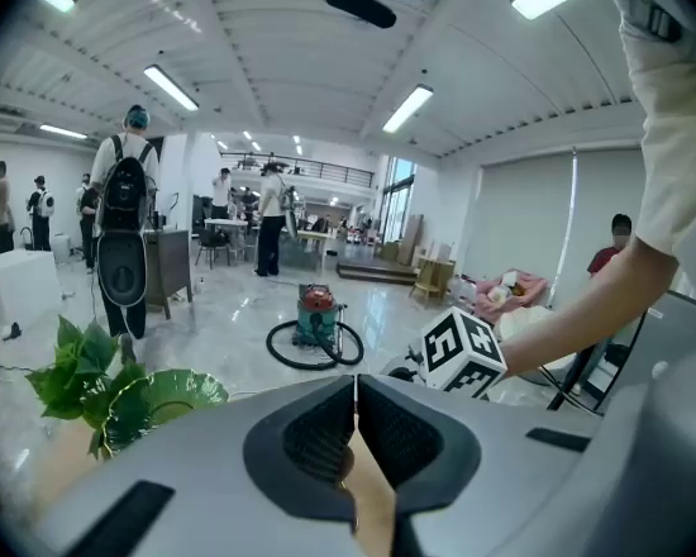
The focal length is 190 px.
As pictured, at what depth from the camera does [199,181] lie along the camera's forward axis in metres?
3.585

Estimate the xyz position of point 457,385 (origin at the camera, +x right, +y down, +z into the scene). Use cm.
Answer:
(10.6, 10.5, 15.6)

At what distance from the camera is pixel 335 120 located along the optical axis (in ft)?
9.779

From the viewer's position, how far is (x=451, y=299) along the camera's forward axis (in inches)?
119.78

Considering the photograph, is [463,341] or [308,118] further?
[308,118]

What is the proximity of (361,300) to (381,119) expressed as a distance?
2.965 meters

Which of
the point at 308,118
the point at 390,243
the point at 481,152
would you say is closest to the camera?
the point at 481,152

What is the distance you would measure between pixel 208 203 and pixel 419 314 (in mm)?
5410

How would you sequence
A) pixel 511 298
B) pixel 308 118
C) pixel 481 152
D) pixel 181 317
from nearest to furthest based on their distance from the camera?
pixel 181 317 → pixel 511 298 → pixel 481 152 → pixel 308 118

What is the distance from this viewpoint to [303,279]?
3144mm

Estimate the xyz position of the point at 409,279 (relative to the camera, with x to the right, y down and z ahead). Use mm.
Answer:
(1286, 13, 3893)

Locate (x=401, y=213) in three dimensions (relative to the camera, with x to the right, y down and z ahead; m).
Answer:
(1.465, -1.798, 4.985)

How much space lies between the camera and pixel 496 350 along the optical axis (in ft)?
0.544

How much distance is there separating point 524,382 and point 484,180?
3.285m

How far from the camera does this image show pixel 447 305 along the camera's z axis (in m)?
2.899

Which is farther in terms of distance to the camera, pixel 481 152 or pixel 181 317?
pixel 481 152

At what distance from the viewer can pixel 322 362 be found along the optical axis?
131.3 cm

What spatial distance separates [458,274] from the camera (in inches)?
131.62

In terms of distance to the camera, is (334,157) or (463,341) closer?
(463,341)

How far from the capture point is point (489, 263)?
272.8cm

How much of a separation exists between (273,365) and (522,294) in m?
2.674

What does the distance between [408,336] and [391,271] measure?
2164 mm

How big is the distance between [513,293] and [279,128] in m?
4.763
